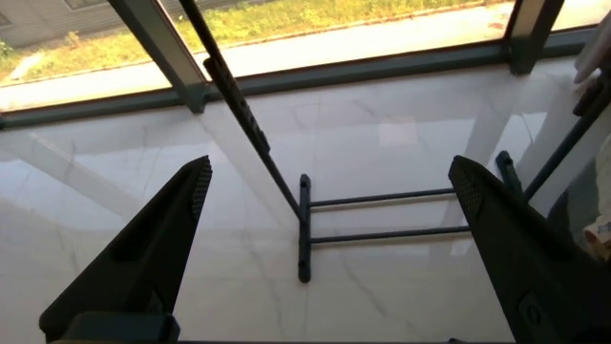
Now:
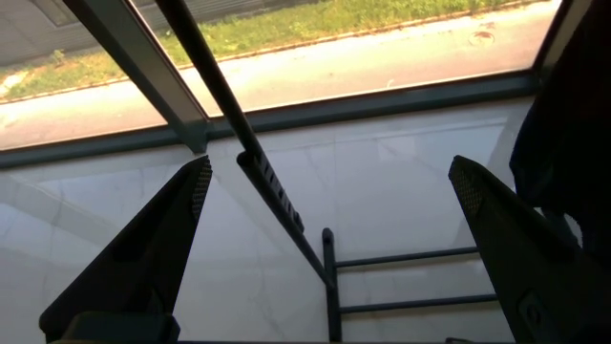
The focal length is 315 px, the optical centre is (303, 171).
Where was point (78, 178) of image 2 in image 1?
[90, 142]
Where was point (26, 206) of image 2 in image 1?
[41, 167]
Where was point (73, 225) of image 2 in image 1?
[84, 184]
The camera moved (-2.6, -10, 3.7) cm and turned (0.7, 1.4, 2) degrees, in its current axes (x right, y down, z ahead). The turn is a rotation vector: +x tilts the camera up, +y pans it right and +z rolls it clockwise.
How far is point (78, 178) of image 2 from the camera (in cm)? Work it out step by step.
Match in image 1: (90, 142)
Lens distortion: small
Without the rotation = (90, 142) rotated by (-0.7, -1.4, -2) degrees = (78, 153)
Disparity in y = 153 - 178 = -25 px
Pixels from centre = 153 - 171 = -18 px
Depth = (focal length * move down - pixels from centre * move ahead) / disparity = (315 * (-10) - (-18) * 3.7) / (-25) = (-3150 - (-66.6)) / (-25) = -3083.4 / (-25) = 123.3 cm
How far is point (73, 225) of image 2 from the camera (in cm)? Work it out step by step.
Match in image 1: (84, 184)
Lens distortion: small
Without the rotation = (84, 184) rotated by (-0.7, -1.4, -2) degrees = (73, 196)
Disparity in y = 196 - 225 = -29 px
Pixels from centre = 196 - 171 = 25 px
Depth = (focal length * move down - pixels from centre * move ahead) / disparity = (315 * (-10) - 25 * 3.7) / (-29) = (-3150 - 92.5) / (-29) = -3242.5 / (-29) = 111.8 cm
